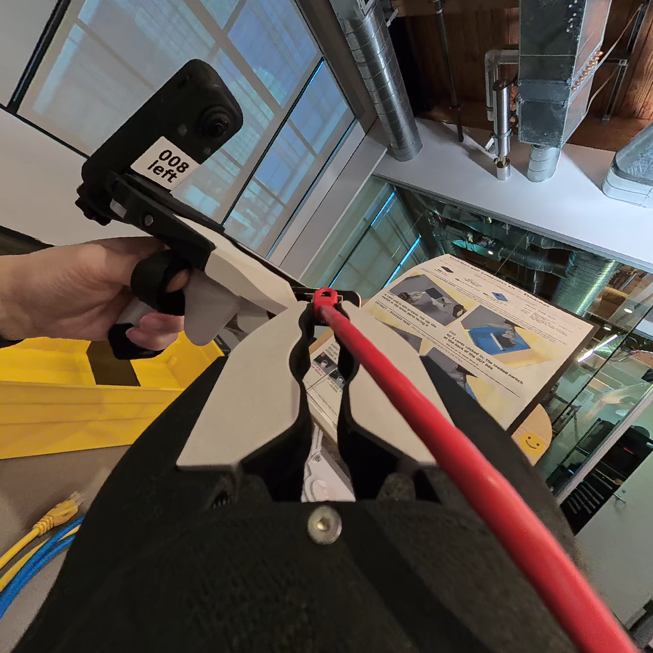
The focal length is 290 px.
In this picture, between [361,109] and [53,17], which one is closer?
[53,17]

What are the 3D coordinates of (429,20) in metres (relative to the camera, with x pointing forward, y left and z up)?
(2.523, -0.904, 2.700)

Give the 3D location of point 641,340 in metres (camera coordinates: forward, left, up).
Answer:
(3.534, -3.852, -0.177)

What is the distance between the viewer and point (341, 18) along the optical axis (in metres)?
2.12

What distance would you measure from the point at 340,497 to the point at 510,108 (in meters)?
2.77

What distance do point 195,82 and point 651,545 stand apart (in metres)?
4.73

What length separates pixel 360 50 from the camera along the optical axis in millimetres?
2293

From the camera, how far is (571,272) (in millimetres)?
3531

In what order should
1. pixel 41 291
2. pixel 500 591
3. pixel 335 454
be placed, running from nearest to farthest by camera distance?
pixel 500 591 → pixel 41 291 → pixel 335 454

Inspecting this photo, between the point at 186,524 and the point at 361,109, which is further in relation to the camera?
the point at 361,109

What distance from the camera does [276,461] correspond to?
69 mm

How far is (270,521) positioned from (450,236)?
5058 millimetres

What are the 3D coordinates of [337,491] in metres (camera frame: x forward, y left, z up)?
(0.529, -0.019, -0.299)

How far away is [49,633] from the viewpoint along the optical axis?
43 millimetres

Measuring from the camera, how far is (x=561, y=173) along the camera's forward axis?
2.44m

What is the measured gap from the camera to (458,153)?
9.747 feet

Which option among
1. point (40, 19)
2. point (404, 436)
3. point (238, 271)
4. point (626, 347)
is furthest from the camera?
point (626, 347)

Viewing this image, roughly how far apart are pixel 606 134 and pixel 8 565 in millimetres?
3744

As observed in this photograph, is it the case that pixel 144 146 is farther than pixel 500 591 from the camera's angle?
Yes

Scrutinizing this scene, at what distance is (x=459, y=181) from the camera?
2.89m

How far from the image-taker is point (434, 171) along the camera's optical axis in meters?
3.07

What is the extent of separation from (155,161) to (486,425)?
23.5 centimetres

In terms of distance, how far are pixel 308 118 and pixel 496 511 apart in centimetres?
375.8
